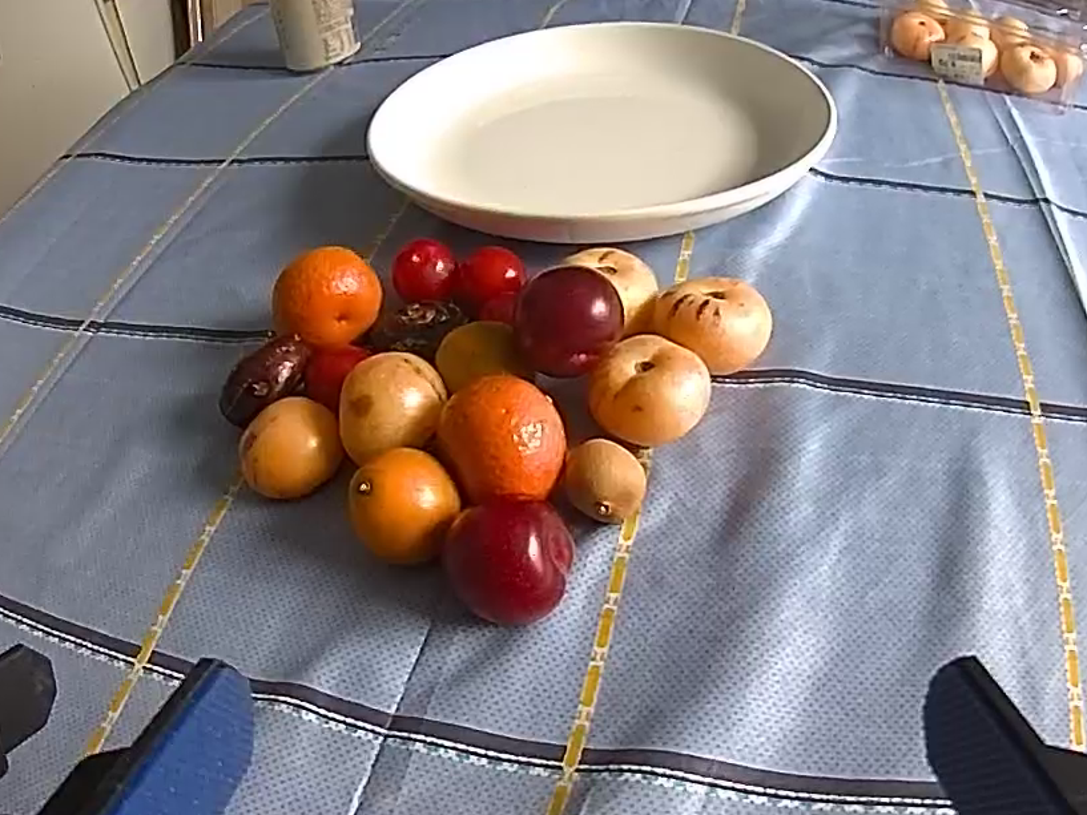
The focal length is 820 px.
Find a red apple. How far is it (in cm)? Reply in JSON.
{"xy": [572, 317], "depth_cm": 28.2}
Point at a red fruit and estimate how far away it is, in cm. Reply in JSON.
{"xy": [506, 551], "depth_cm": 24.1}
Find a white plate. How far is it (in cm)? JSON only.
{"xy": [616, 130], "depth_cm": 46.0}
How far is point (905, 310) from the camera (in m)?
0.350
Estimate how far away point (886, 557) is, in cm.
26.5
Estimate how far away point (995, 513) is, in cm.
27.1
